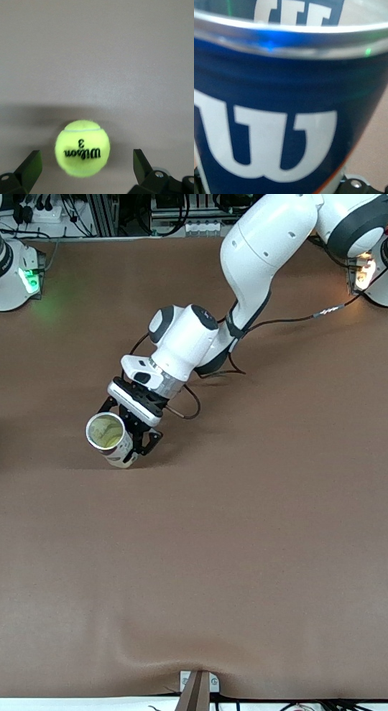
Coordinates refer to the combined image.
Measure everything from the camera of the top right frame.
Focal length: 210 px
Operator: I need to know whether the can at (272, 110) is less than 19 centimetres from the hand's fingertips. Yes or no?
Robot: yes
